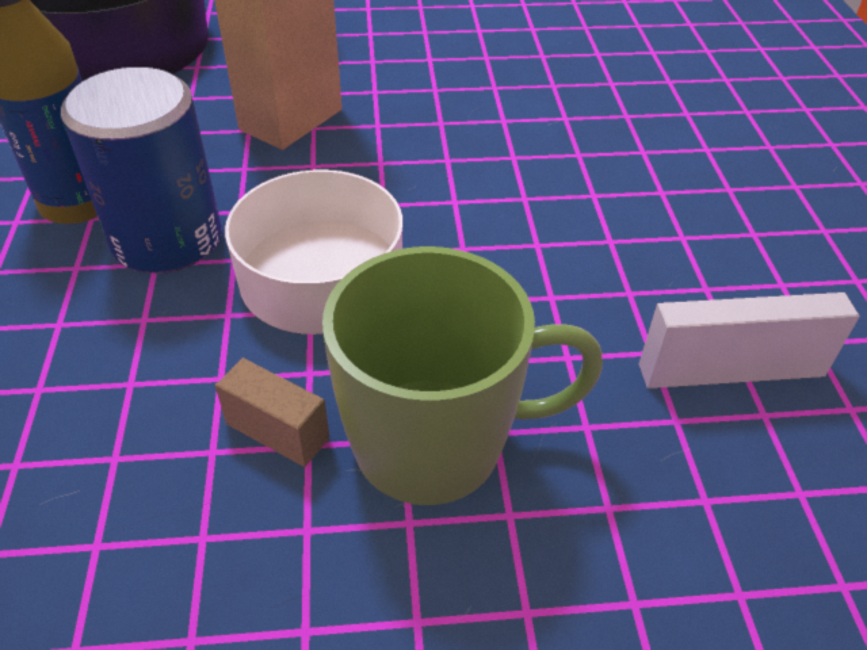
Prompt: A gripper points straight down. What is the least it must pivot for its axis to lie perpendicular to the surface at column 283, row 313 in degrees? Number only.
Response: 88

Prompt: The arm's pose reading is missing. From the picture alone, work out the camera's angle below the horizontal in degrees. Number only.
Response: 47

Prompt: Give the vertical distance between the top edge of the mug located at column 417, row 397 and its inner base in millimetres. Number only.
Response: 90

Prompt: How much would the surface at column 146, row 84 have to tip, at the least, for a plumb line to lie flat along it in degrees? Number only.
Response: 90

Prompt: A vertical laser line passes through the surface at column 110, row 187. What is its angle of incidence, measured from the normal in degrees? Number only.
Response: 90

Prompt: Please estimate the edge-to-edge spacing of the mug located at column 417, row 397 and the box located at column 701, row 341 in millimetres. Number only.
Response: 50

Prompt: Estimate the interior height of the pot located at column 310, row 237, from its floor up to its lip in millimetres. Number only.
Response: 41

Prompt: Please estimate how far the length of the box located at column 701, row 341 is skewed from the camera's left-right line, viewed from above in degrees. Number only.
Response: 5

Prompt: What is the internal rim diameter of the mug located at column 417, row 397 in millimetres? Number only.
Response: 87

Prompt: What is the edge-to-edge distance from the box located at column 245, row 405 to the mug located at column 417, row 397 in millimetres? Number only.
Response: 8

